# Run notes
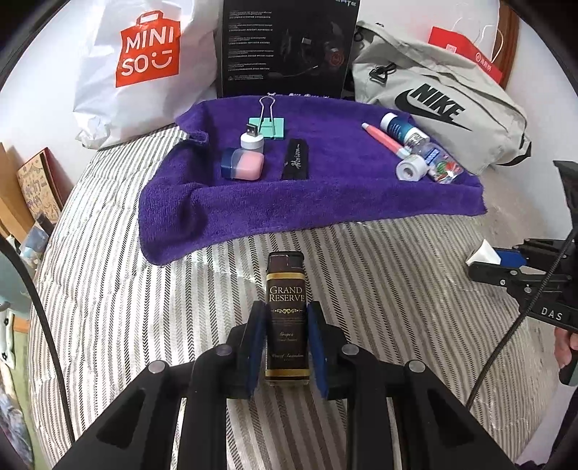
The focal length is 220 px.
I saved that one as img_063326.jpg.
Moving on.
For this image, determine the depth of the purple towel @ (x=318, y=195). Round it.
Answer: about 6 inches
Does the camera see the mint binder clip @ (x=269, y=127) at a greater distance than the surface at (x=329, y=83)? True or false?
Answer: false
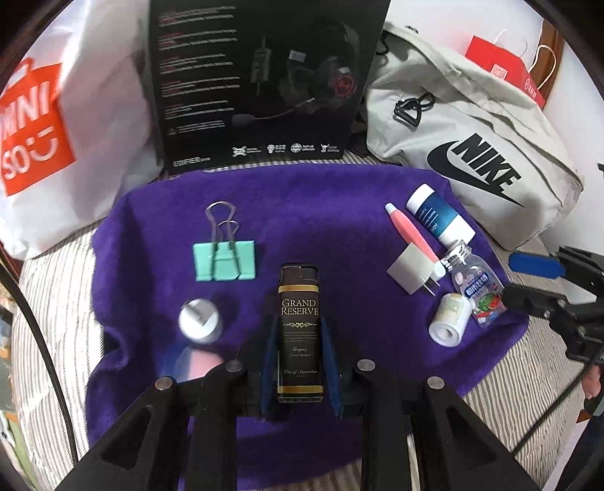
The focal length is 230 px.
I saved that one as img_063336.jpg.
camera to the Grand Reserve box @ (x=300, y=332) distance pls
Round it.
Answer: about 5 inches
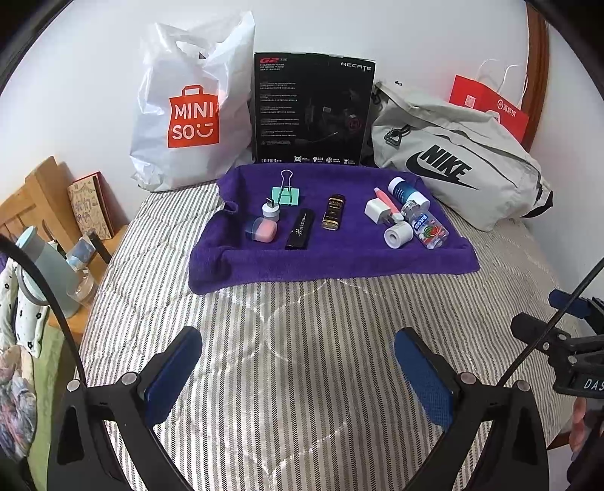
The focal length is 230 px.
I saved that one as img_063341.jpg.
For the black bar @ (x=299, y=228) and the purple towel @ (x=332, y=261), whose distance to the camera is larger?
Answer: the black bar
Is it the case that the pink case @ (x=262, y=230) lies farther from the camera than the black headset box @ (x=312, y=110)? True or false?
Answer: false
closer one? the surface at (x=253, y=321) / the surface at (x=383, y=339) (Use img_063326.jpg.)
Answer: the surface at (x=253, y=321)
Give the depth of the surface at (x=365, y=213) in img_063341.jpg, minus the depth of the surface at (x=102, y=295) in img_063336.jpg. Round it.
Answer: 9 inches
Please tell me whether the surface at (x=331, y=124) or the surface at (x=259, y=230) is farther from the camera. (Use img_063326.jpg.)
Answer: the surface at (x=331, y=124)
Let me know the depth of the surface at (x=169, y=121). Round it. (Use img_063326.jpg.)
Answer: about 10 inches
